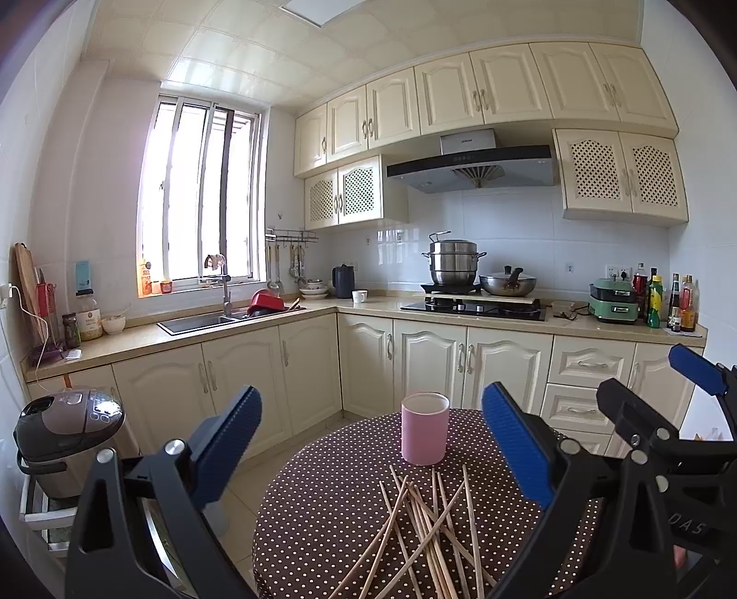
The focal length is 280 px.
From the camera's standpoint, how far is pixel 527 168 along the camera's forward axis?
127.4cm

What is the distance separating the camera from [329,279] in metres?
2.696

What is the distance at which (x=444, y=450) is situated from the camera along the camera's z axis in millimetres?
519

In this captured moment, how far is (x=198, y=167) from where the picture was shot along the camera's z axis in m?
1.666

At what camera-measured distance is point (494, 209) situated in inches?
69.58

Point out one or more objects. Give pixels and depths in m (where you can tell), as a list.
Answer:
- brown polka-dot cloth [323, 507]: 0.393 m
- rice cooker [64, 428]
- pink cup [424, 428]: 0.493 m

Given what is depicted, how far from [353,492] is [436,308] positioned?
1286 millimetres

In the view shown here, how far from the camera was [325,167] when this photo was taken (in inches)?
83.51

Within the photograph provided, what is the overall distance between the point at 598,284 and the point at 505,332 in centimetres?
64.1

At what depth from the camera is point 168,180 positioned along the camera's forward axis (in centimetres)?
146.8

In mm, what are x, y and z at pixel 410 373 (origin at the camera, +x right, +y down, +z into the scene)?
(230, 381, 1639)

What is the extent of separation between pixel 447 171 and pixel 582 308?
121.3 centimetres

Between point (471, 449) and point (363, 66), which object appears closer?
point (471, 449)

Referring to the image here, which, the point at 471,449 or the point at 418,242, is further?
the point at 418,242

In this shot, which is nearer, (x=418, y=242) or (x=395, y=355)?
(x=395, y=355)

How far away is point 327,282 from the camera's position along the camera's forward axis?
104.42 inches

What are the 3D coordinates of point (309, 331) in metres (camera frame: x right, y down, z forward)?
(-0.394, 0.148, 1.780)

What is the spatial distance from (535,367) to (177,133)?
9.046 ft
